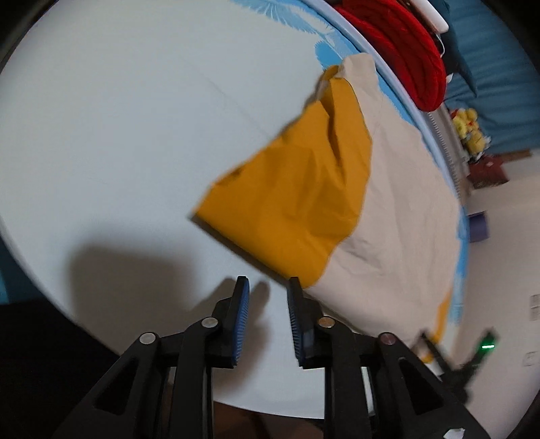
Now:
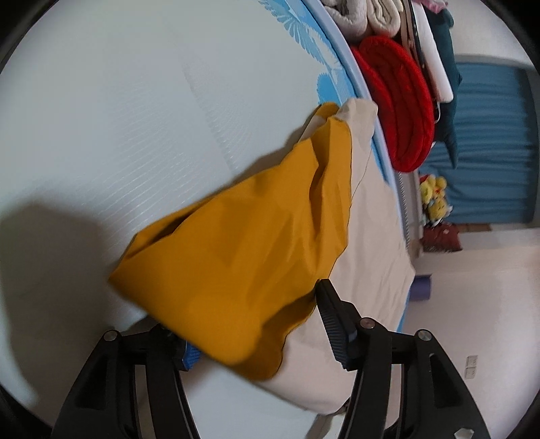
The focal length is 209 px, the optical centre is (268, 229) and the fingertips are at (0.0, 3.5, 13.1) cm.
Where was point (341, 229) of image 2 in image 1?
[360, 161]
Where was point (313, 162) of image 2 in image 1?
[325, 115]
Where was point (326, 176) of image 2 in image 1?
[336, 122]
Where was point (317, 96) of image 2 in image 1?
[319, 64]
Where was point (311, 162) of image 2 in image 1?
[323, 116]
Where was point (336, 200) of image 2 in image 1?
[351, 139]
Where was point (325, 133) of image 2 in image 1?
[329, 92]
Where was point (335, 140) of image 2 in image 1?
[338, 95]
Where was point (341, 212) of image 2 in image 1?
[358, 148]
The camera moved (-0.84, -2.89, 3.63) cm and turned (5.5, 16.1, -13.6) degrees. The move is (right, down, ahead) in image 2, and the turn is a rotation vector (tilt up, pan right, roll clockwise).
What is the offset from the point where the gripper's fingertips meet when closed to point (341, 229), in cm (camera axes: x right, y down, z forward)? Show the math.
In image 1: (360, 161)
Lens distortion: too large to triangulate
Estimated depth ≈ 15.2 cm
Right of the camera ≈ 5.5 cm
Down from the camera ≈ 0.0 cm
Offset = (right, down, depth) - fingertips = (5.5, 0.0, 15.2) - (0.0, 3.5, 13.1) = (5.5, -3.5, 2.1) cm
Is that point where the fingertips would close? no
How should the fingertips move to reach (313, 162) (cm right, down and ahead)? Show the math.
In image 1: (325, 115)
Lens distortion: too large to triangulate
Estimated depth ≈ 14.6 cm
Right of the camera ≈ 3.3 cm
Down from the camera ≈ -5.0 cm
Offset = (right, down, depth) - fingertips = (3.3, -5.0, 14.6) - (0.0, 3.5, 13.1) = (3.3, -8.5, 1.5) cm
Is that point where the fingertips would close? no
